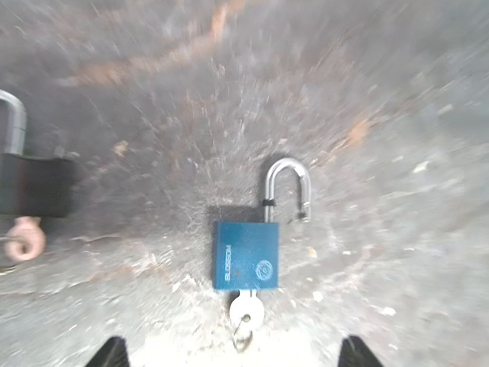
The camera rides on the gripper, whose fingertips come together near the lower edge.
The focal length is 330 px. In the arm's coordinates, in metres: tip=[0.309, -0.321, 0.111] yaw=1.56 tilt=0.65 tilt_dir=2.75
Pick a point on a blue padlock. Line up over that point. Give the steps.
Blue padlock: at (246, 255)
Going straight down, the gripper lands at: (179, 286)
Error right in the picture ≈ 0.035 m
Error up in the picture ≈ 0.016 m
Picture right, in the arm's axes = (cos(yaw), sin(yaw)) = (cos(1.56), sin(1.56)) = (0.011, 1.000)
Picture up, in the arm's axes = (-sin(yaw), cos(yaw)) = (-1.000, 0.011)
Move = error right * picture right + error up * picture up = 0.035 * (0.011, 1.000) + 0.016 * (-1.000, 0.011) = (-0.016, 0.035) m
Target = tip + move = (0.309, -0.321) + (-0.016, 0.035) = (0.293, -0.286) m
Length of the move = sqrt((-0.016)^2 + 0.035^2) = 0.038 m
Lined up to begin with (within 0.02 m)? 0.038 >= 0.02, so no
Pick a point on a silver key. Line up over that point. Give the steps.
Silver key: at (246, 310)
Going straight down, the gripper lands at: (179, 286)
Error right in the picture ≈ 0.039 m
Error up in the picture ≈ -0.016 m
Picture right, in the arm's axes = (cos(yaw), sin(yaw)) = (cos(1.56), sin(1.56)) = (0.011, 1.000)
Picture up, in the arm's axes = (-sin(yaw), cos(yaw)) = (-1.000, 0.011)
Move = error right * picture right + error up * picture up = 0.039 * (0.011, 1.000) + (-0.016) * (-1.000, 0.011) = (0.016, 0.039) m
Target = tip + move = (0.309, -0.321) + (0.016, 0.039) = (0.325, -0.282) m
Length of the move = sqrt(0.016^2 + 0.039^2) = 0.042 m
Lined up to begin with (within 0.02 m)? 0.042 >= 0.02, so no
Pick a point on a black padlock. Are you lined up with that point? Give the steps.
Black padlock: at (35, 190)
Going straight down, the gripper lands at: (179, 286)
Error right in the picture ≈ -0.074 m
Error up in the picture ≈ 0.048 m
Picture right, in the arm's axes = (cos(yaw), sin(yaw)) = (cos(1.56), sin(1.56)) = (0.011, 1.000)
Picture up, in the arm's axes = (-sin(yaw), cos(yaw)) = (-1.000, 0.011)
Move = error right * picture right + error up * picture up = -0.074 * (0.011, 1.000) + 0.048 * (-1.000, 0.011) = (-0.049, -0.073) m
Target = tip + move = (0.309, -0.321) + (-0.049, -0.073) = (0.260, -0.394) m
Length of the move = sqrt((-0.049)^2 + (-0.073)^2) = 0.088 m
Lined up (within 0.02 m)? 0.088 >= 0.02, so no
